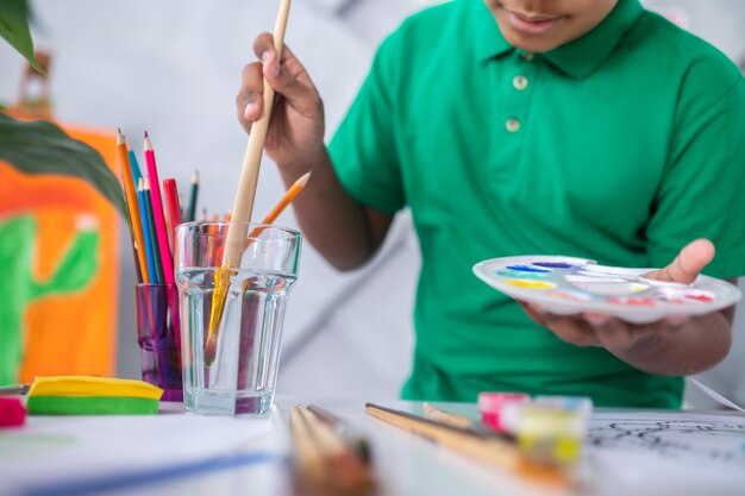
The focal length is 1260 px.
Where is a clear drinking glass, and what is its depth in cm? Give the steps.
Location: (242, 320)
Endpoints: (225, 413), (242, 223)
Size in pixels = √((242 - 225)² + (413 - 223)²) = 191 px
Actual size ≈ 12.2 cm
Depth = focal length × actual size / size in pixels = 1260 × 12.2 / 191 = 80.5 cm
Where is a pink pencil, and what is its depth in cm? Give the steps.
Location: (163, 243)
Endpoints: (146, 131), (180, 359)
Size in pixels = √((180 - 146)² + (359 - 131)²) = 231 px
Actual size ≈ 15.8 cm
Depth = focal length × actual size / size in pixels = 1260 × 15.8 / 231 = 86.2 cm
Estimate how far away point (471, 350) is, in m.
1.12
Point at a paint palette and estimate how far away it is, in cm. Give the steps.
Location: (602, 288)
Endpoints: (474, 271), (733, 302)
Size in pixels = √((733 - 474)² + (302 - 271)²) = 261 px
Actual size ≈ 16.0 cm
Depth = focal length × actual size / size in pixels = 1260 × 16.0 / 261 = 77.2 cm
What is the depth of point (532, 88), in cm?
109.8
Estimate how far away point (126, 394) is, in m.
0.79
